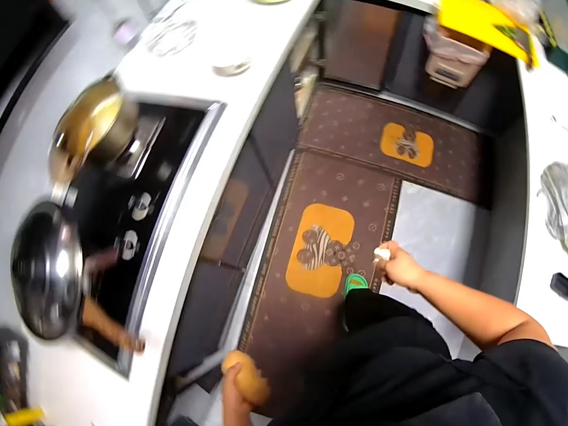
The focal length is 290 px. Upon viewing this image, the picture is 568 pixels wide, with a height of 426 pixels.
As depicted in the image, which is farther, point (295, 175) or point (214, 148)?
point (295, 175)

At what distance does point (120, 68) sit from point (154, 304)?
2.698 feet

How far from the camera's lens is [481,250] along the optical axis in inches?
47.96

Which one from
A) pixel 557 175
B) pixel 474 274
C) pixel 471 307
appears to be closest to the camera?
pixel 471 307

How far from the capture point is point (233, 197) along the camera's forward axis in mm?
1502

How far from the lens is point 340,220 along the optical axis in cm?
138.4

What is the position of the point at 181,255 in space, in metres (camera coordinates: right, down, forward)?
(-0.250, 0.100, 0.677)

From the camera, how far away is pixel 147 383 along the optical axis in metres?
0.595

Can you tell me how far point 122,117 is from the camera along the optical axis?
2.016 ft

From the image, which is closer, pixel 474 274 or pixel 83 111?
pixel 83 111

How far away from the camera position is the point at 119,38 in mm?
779

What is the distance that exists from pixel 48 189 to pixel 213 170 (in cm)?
61.2

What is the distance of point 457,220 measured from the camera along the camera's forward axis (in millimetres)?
1305

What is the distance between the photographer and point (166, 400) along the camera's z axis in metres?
0.637

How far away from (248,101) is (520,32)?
115.2 centimetres

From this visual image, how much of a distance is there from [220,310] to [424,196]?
1.161 metres

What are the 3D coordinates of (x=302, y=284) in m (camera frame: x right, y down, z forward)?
(0.082, 0.327, 1.314)

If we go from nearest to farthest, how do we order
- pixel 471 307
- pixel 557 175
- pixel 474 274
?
pixel 471 307, pixel 557 175, pixel 474 274

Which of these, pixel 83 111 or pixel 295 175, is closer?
pixel 83 111

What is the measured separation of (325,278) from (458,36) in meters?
1.222

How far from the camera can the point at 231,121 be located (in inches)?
29.42

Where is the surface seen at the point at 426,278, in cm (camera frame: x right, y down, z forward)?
(23.2, 10.5, 42.9)

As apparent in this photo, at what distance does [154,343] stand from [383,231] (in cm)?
111.0
